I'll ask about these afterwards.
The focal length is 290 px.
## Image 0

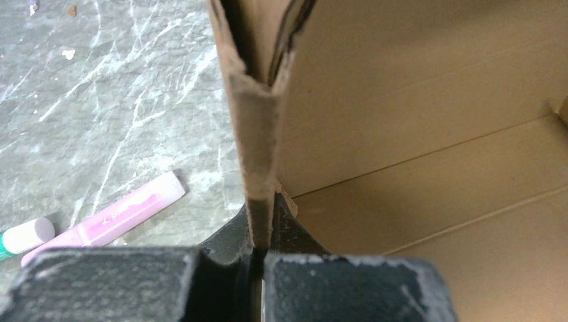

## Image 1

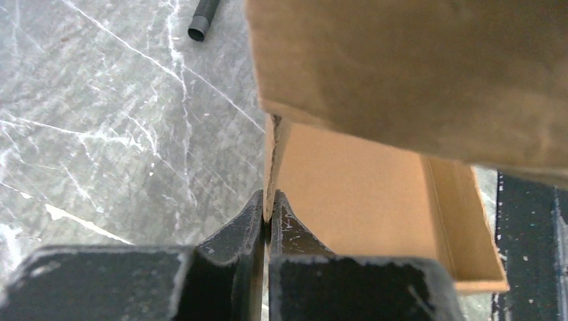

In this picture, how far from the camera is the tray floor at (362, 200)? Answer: Its depth is about 11.5 inches.
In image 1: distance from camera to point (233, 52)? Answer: 15.6 inches, roughly.
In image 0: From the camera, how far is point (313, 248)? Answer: Approximately 3.1 inches.
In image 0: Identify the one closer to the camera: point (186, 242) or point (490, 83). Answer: Point (490, 83), by the look of it.
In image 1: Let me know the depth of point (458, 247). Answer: 10.5 inches from the camera.
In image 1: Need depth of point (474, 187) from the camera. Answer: 10.3 inches, roughly.
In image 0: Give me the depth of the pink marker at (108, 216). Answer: About 8.2 inches.
